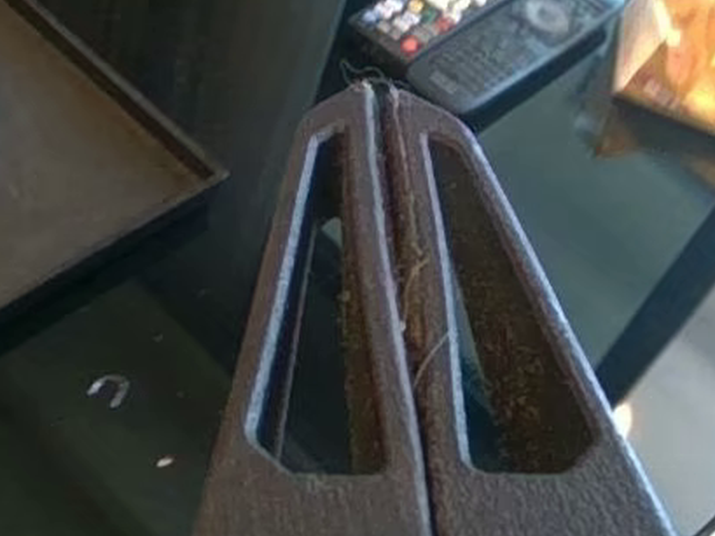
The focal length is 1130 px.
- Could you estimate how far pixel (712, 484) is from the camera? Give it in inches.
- From the lens, pixel (712, 484) is about 21.2 inches away.
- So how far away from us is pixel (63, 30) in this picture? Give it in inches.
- Looking through the camera, pixel (63, 30) is about 22.9 inches away.
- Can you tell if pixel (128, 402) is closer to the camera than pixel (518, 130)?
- yes
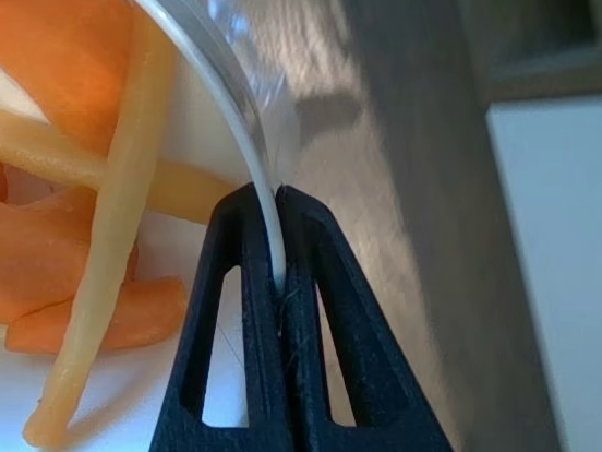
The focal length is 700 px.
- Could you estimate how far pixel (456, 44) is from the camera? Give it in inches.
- From the lens, pixel (456, 44) is about 22.4 inches away.
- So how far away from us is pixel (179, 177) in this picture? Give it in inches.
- Looking through the camera, pixel (179, 177) is about 5.4 inches away.
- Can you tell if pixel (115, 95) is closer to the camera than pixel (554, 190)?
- yes
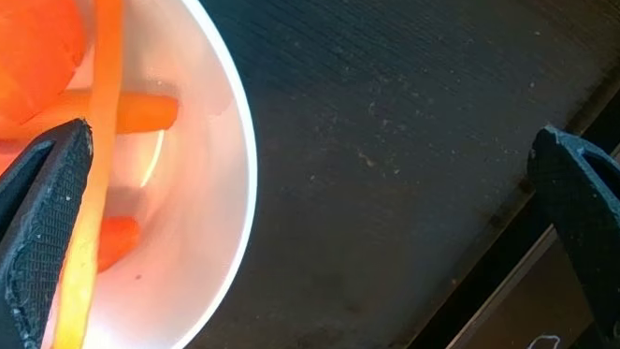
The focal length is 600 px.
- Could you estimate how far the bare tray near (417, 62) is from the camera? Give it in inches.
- From the lens, the bare tray near (417, 62) is about 6.4 inches away.
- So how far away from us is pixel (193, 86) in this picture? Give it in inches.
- Looking through the camera, pixel (193, 86) is about 4.9 inches away.
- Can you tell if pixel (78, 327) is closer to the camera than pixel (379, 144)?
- yes
